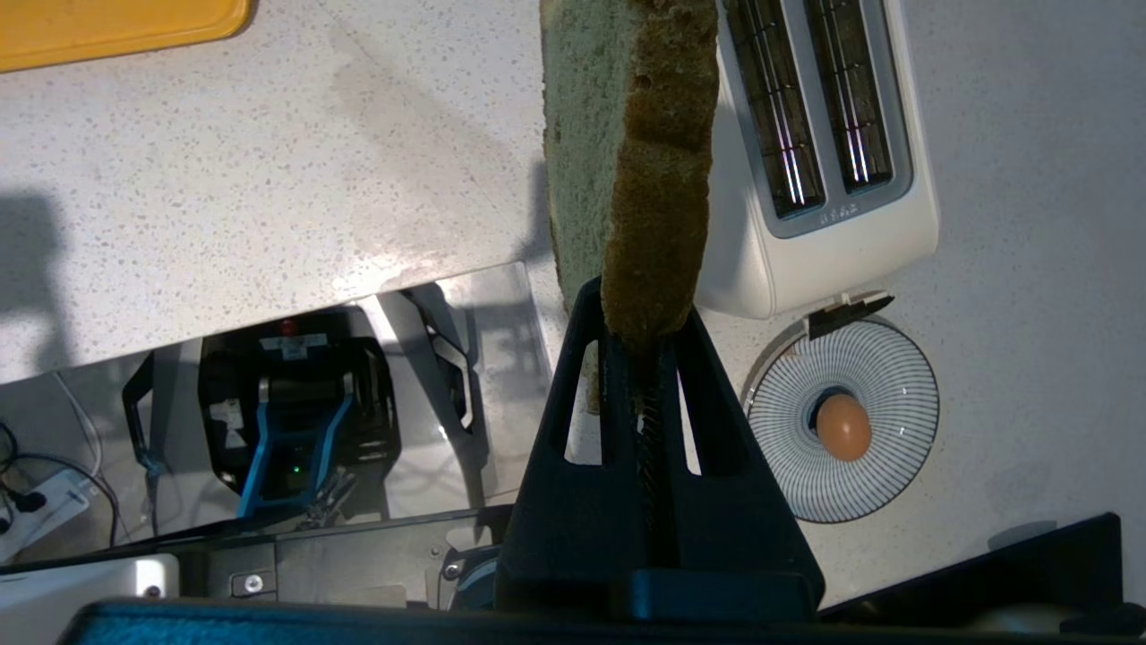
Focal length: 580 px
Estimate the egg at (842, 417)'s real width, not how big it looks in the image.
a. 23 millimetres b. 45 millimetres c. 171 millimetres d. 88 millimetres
b.
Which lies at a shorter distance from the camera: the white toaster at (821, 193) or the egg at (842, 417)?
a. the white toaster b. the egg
a.
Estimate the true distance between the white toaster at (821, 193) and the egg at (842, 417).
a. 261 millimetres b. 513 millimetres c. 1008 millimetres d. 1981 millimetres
a.
